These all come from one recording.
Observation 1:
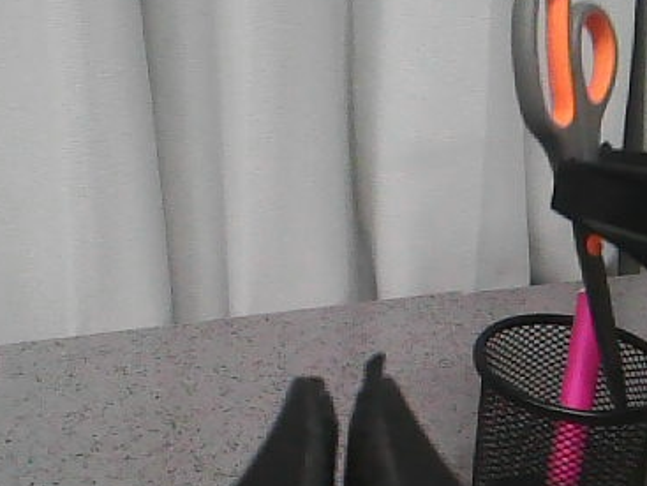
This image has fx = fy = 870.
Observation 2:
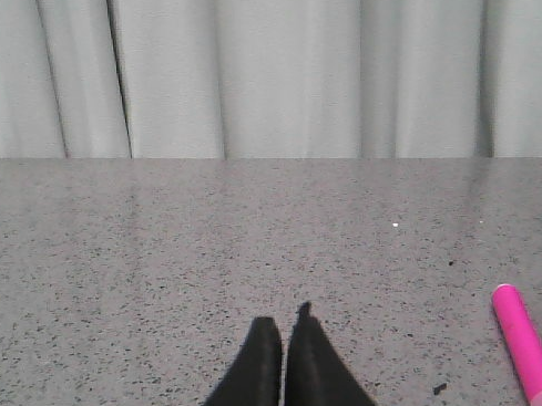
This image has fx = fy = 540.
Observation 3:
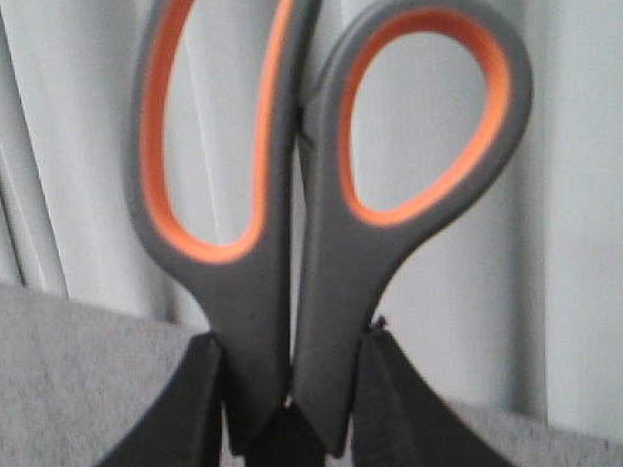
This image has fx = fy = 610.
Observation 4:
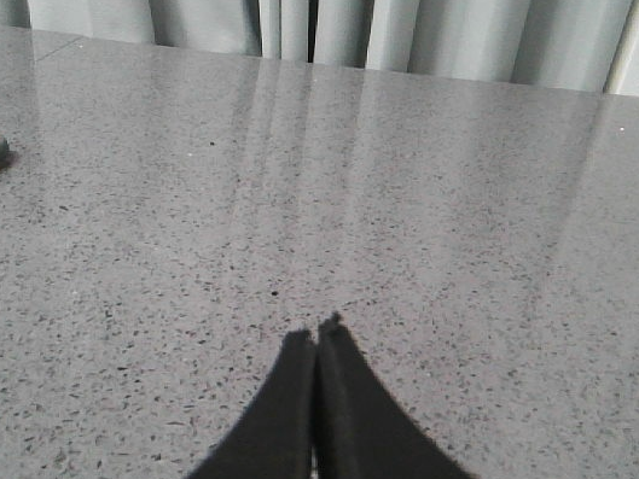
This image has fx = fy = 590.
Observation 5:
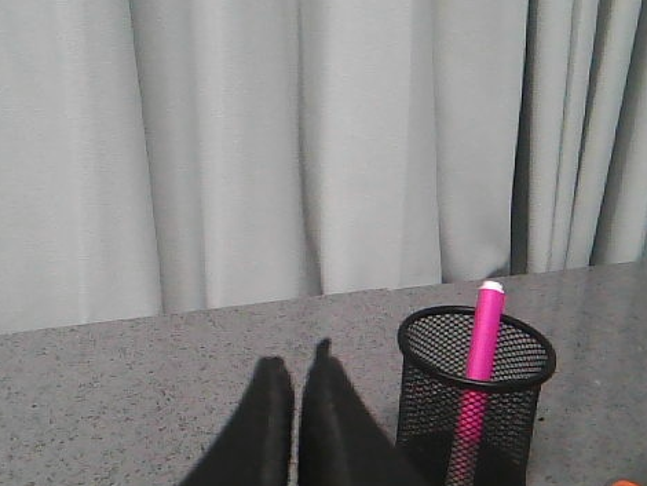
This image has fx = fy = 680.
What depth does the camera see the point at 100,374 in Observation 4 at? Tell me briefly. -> Maybe 212 millimeters.
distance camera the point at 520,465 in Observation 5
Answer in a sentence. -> It's about 406 millimeters away.
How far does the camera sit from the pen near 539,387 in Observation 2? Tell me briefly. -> 236 millimeters, roughly.
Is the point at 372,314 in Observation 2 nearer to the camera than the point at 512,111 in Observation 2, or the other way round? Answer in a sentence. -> The point at 372,314 in Observation 2 is in front.
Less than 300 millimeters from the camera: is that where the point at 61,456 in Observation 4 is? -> Yep
